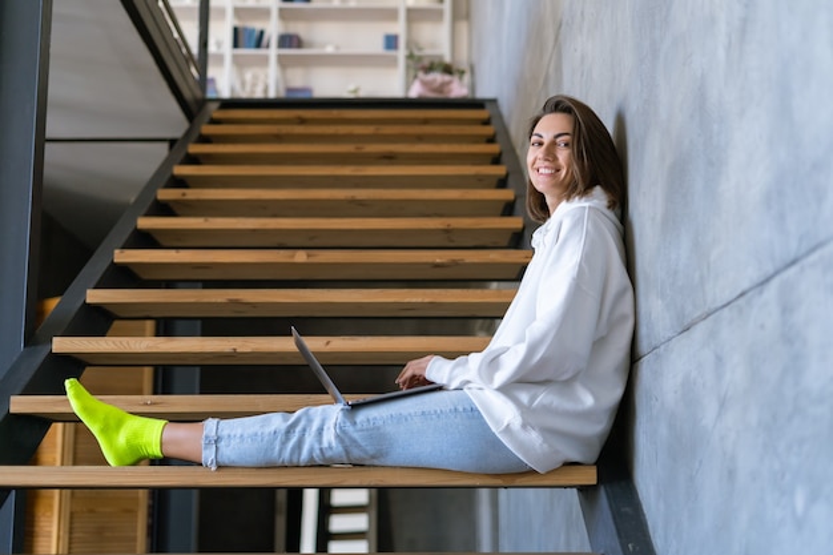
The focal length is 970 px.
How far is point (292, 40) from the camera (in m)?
7.207
